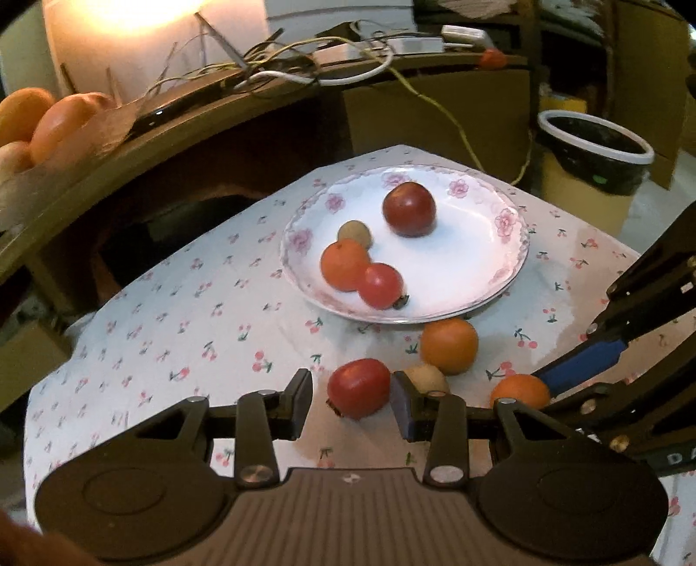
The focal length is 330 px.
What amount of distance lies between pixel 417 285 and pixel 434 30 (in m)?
0.803

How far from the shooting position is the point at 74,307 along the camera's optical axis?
0.881ft

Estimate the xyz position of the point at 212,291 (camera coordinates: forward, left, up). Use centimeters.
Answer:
(26.8, 12.2, 0.9)

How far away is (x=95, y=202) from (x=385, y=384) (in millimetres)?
304

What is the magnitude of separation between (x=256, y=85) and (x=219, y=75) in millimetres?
144

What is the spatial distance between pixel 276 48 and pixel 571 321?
2.293ft

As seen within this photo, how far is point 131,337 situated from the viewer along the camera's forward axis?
24.6cm

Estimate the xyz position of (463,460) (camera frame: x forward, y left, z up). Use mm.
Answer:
(63, -25, -35)

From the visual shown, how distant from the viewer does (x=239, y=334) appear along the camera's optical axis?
0.230 meters

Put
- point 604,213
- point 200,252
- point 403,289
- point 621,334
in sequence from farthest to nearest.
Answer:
point 604,213 → point 200,252 → point 403,289 → point 621,334

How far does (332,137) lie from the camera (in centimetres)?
40.0

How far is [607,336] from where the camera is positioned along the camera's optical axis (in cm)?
11.3

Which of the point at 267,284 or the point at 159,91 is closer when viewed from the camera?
the point at 267,284

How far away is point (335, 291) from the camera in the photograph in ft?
0.729

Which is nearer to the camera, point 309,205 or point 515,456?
point 515,456

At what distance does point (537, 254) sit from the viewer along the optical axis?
0.231 metres

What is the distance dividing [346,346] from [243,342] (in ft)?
0.250

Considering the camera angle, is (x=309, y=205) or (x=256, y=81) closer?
(x=309, y=205)

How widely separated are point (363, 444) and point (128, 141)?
1.329 ft

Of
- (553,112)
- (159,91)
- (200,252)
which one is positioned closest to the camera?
(200,252)

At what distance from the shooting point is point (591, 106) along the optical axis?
763 mm

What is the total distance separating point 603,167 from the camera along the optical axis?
15.75 inches

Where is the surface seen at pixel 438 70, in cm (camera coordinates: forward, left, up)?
(38.2, -13.1, 34.7)
